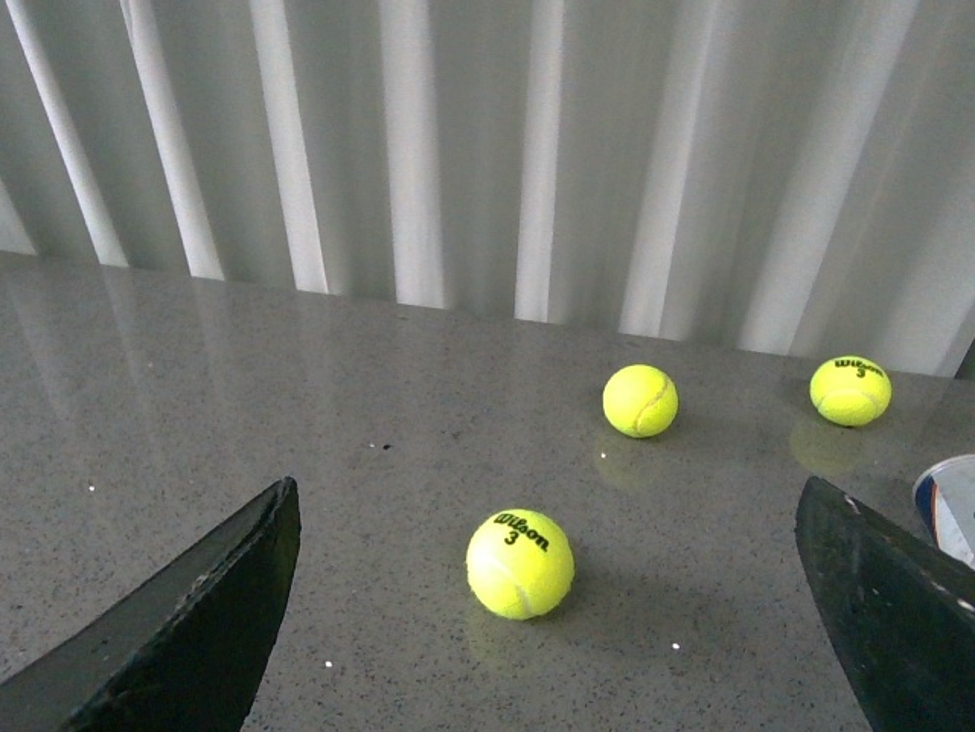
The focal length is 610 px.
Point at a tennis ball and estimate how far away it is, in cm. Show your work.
Position in the image: (520, 555)
Edges: (520, 510), (520, 618)
Apparent size = 618 − 510 = 108 px
True size ≈ 6.4 cm
Depth = focal length × true size / apparent size = 610 × 6.4 / 108 = 36.1 cm
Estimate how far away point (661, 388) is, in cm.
53.2
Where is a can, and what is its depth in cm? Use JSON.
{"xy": [946, 487], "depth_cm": 40.3}
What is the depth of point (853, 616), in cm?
8.5
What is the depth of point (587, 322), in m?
0.75
